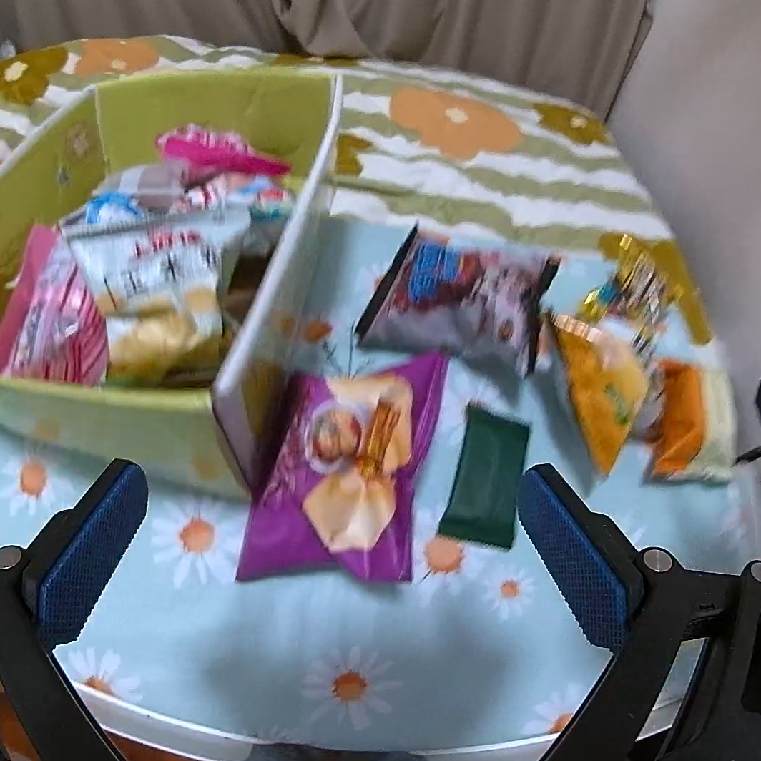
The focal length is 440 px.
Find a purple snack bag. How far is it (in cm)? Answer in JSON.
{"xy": [336, 501], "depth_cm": 20.9}
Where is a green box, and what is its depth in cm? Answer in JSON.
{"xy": [201, 440], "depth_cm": 18.6}
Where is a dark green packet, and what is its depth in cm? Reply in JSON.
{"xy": [483, 498], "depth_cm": 25.7}
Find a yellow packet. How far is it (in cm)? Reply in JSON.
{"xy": [599, 365], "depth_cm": 25.7}
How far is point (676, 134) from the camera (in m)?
0.802
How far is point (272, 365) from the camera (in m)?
0.229
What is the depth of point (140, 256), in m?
0.245
